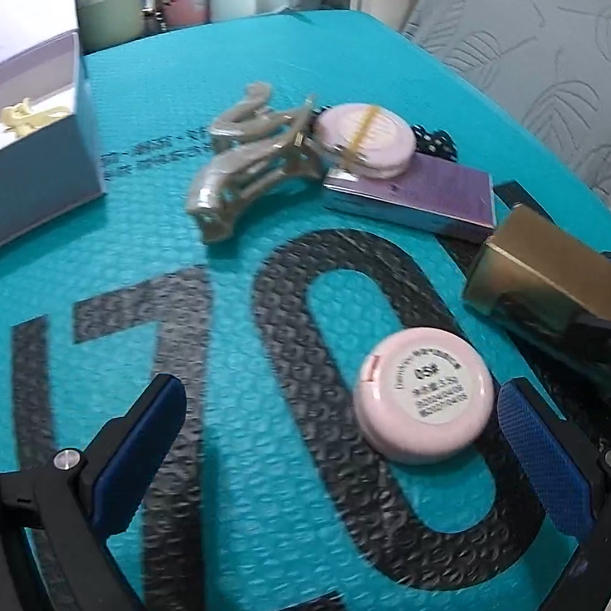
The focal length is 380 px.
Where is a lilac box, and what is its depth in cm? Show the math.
Pixel: (438, 196)
Endpoints: (330, 170), (494, 209)
Size in the image = √((494 − 330)² + (209 − 170)²) = 169 px
True size ≈ 9.0 cm
Depth = focal length × true size ÷ size in the image = 380 × 9.0 ÷ 169 = 20.2 cm
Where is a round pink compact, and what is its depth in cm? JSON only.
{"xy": [424, 398], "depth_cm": 11.9}
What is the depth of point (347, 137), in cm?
19.3
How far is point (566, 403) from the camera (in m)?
0.138
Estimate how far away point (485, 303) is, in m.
0.155
